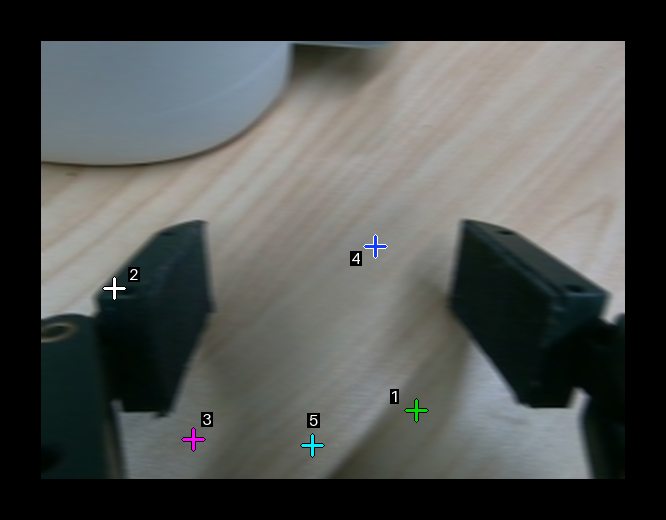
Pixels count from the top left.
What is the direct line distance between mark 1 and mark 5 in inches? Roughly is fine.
1 in
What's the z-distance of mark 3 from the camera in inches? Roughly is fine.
4 in
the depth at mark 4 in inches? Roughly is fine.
5 in
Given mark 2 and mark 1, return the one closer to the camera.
Mark 2
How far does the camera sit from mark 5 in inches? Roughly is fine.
4 in
